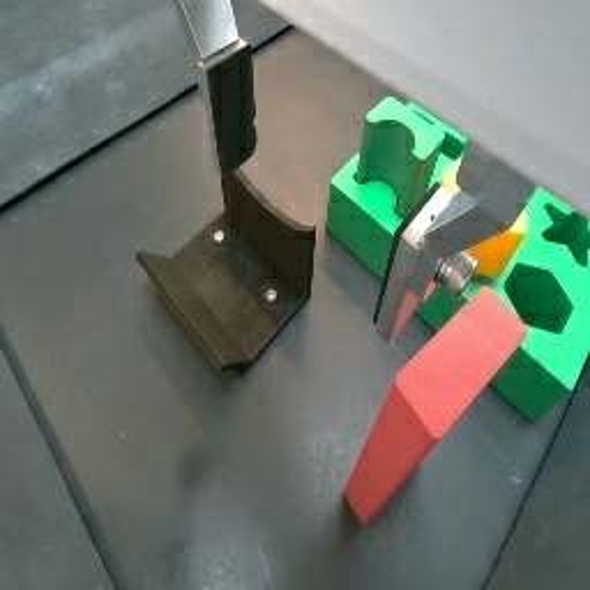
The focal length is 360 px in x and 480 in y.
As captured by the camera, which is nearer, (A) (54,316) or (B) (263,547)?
(B) (263,547)

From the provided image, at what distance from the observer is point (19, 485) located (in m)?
0.24

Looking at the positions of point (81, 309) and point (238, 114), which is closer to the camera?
point (238, 114)

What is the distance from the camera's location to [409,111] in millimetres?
308

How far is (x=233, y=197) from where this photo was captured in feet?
1.16

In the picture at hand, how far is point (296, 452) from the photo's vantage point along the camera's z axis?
283 millimetres

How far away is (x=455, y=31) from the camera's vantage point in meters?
0.07

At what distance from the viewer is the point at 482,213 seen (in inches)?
3.92

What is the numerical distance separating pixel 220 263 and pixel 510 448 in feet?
0.92

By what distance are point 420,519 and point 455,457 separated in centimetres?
4.8

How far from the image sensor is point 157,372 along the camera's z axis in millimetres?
311

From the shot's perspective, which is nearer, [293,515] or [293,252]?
[293,515]

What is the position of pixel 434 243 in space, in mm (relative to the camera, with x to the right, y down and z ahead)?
(47, -13, 116)

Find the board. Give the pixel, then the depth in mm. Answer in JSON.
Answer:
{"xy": [542, 372], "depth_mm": 264}

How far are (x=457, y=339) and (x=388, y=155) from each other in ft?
0.67

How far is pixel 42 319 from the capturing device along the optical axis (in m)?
0.33

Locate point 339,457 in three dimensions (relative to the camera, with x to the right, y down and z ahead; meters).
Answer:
(0.041, 0.096, 0.282)

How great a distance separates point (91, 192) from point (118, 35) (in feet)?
0.52
